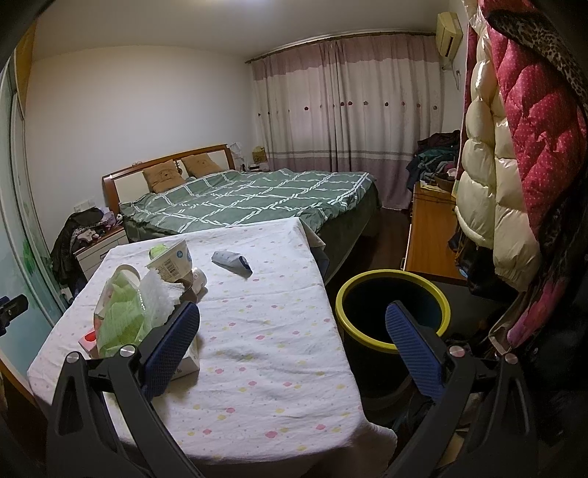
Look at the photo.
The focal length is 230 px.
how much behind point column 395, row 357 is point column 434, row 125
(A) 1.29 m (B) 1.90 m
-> (B) 1.90 m
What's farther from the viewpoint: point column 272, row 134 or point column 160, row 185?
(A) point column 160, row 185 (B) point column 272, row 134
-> (B) point column 272, row 134
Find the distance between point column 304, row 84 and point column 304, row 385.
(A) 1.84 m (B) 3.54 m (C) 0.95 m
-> (B) 3.54 m
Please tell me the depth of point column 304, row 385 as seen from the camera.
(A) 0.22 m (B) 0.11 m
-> (A) 0.22 m
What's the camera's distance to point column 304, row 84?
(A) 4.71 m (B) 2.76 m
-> (B) 2.76 m
